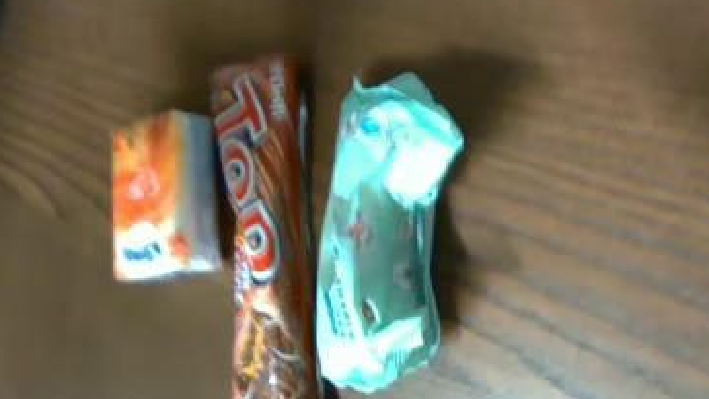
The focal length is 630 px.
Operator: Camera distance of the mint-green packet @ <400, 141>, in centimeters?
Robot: 21.4 centimeters
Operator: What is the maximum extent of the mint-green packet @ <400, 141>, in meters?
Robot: 0.115 meters
